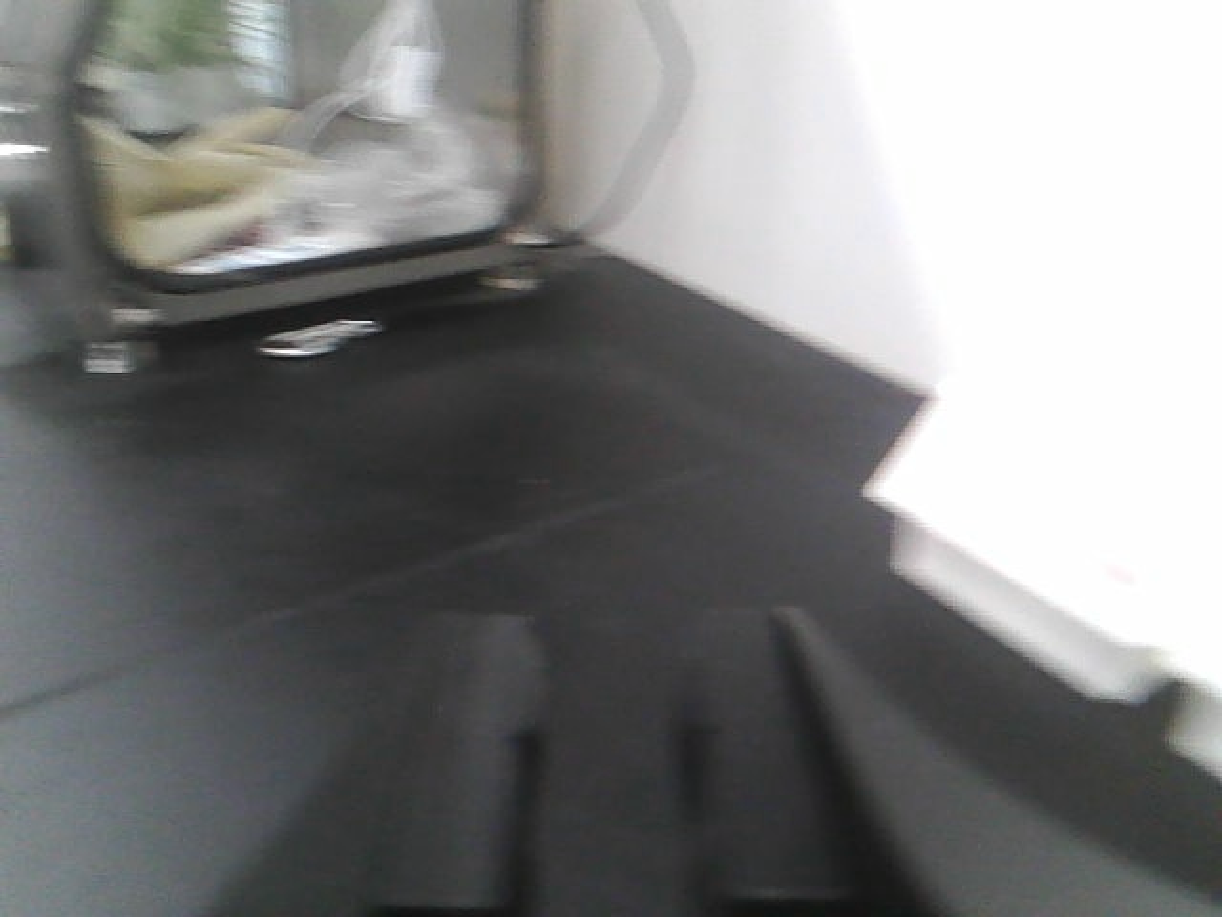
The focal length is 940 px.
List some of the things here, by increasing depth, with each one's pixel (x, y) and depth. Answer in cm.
1. beige cloth: [176, 203], 79.9 cm
2. small silver object: [317, 341], 83.0 cm
3. clear plastic bag: [440, 174], 88.1 cm

